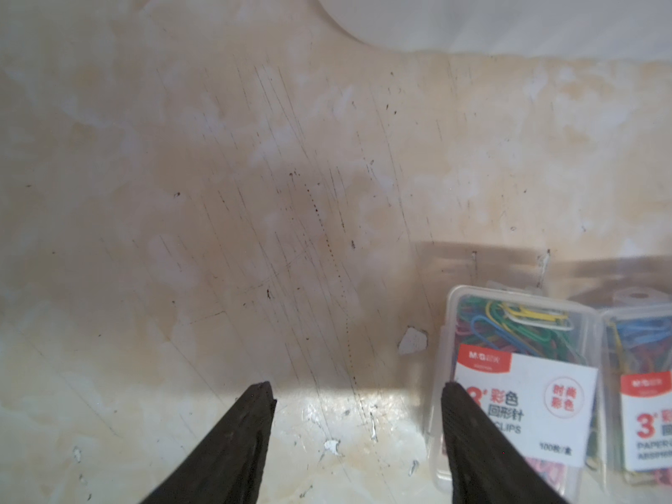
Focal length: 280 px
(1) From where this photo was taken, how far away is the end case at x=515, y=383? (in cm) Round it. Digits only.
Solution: 9
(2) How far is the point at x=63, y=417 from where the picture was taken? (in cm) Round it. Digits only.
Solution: 13
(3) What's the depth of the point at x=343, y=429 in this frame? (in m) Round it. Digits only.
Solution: 0.12
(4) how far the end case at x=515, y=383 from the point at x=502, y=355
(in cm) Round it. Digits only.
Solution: 1
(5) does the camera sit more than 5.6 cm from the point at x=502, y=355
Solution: yes
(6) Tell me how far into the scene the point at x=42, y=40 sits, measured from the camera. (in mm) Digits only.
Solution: 117
